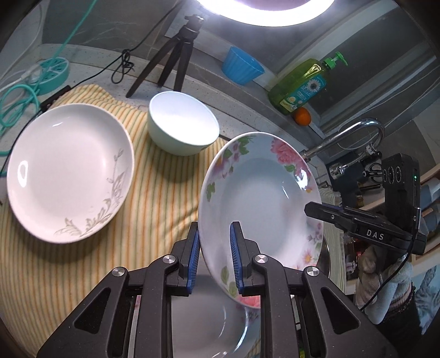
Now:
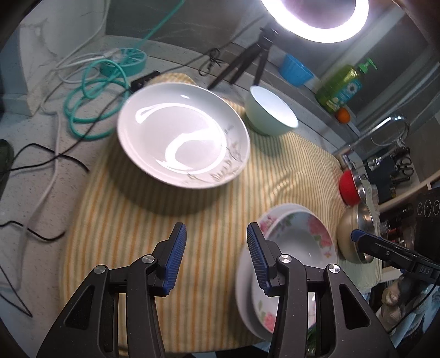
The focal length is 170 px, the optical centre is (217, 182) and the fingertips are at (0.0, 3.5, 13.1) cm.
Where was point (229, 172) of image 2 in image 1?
[103, 217]
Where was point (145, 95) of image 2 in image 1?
[34, 127]
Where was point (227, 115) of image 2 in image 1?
[118, 138]
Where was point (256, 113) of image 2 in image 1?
[154, 131]
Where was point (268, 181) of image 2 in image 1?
[166, 218]
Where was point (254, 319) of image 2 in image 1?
out of view
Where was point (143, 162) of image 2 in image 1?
[23, 214]
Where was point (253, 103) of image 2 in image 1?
[150, 119]
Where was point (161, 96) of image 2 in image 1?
[51, 124]
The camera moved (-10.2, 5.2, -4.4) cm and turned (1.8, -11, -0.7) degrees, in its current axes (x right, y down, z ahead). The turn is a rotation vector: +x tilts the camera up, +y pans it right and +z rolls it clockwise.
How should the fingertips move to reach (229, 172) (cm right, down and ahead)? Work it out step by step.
Match in image 1: (103, 217)
Lens distortion: too large to triangulate
Estimated depth ~ 20.1 cm
Right of the camera = (x - centre x) * depth / focal length = (229 - 217) * 20.1 / 170 = 1.4 cm
Down from the camera = (y - centre y) * depth / focal length = (172 - 182) * 20.1 / 170 = -1.2 cm
Offset = (right, down, depth) - fingertips = (1.4, -1.2, 20.1) - (0.0, 3.5, 13.1) = (1.4, -4.7, 7.0) cm
Is that point where the fingertips would close? no
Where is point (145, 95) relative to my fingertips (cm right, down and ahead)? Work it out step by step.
Match in image 1: (34, 127)
Lens distortion: too large to triangulate
Estimated depth ~ 19.3 cm
Right of the camera ~ -9.8 cm
Down from the camera ~ -11.8 cm
Offset = (right, down, depth) - fingertips = (-9.8, -11.8, 19.3) - (0.0, 3.5, 13.1) = (-9.8, -15.3, 6.2) cm
Is that point where the fingertips would close? no
